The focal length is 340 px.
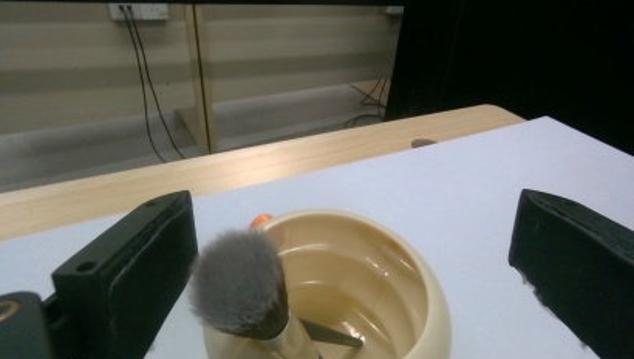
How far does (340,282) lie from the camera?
194 mm

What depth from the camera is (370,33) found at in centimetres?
162.0

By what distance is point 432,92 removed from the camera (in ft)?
4.829

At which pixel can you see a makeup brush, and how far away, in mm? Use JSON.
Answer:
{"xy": [242, 285], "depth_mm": 79}

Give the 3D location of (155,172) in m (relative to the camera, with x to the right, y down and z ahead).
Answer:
(-0.179, -0.008, 0.372)

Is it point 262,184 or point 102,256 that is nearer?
point 102,256

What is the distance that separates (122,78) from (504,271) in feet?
4.181

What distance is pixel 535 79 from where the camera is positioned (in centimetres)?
106.9

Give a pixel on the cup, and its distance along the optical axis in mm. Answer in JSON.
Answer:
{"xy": [378, 305], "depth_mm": 187}

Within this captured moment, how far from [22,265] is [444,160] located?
1.359 feet

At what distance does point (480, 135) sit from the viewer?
0.481 metres

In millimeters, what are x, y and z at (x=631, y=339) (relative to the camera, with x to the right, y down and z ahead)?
(58, 30, 61)

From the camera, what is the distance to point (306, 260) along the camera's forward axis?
18.5cm

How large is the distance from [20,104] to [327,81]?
1.171 metres

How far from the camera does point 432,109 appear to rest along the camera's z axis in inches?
60.24

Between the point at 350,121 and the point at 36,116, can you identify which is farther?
the point at 350,121

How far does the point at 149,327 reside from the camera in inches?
2.74

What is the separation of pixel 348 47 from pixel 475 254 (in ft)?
4.879
